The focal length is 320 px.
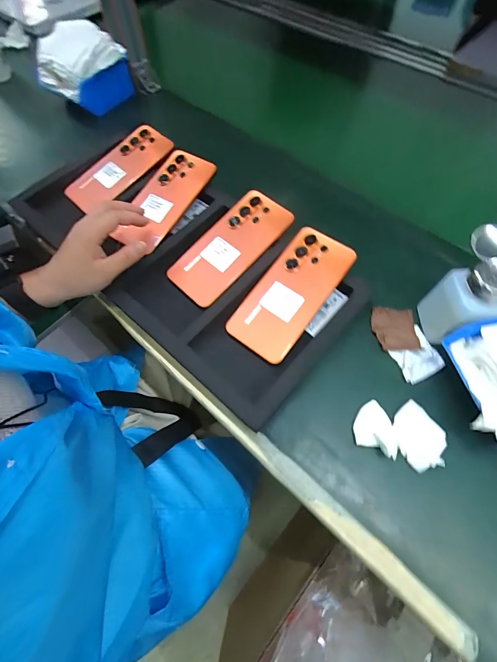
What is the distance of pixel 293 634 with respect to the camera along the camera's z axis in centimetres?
51.4

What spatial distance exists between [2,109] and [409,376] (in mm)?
946

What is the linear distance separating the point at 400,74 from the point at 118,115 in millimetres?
676

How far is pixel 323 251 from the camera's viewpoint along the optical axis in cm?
38.7

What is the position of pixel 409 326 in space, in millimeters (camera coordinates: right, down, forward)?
(192, -5, 377)

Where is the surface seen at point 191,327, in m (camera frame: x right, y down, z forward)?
(-0.066, -0.004, 0.365)

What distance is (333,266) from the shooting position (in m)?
0.381

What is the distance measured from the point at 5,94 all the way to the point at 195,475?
0.918 meters

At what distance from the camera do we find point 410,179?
3.471 ft

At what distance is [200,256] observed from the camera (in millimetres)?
413

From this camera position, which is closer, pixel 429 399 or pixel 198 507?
pixel 429 399

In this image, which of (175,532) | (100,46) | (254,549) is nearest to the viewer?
(175,532)

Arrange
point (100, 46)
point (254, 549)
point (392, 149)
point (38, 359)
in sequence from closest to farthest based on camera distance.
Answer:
point (38, 359)
point (100, 46)
point (254, 549)
point (392, 149)

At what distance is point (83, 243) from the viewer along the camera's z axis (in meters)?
0.355

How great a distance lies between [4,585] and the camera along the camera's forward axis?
0.496 ft

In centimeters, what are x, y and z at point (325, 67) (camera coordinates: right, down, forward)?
(19.9, -67.8, 81.2)

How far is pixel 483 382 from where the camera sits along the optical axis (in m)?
0.307

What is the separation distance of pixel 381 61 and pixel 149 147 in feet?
2.166

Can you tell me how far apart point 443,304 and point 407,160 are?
2.966 feet

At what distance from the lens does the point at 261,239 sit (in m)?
0.409

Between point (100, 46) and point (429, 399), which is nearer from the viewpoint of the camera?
point (429, 399)

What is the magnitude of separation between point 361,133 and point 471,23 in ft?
1.092

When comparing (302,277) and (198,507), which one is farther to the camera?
(198,507)
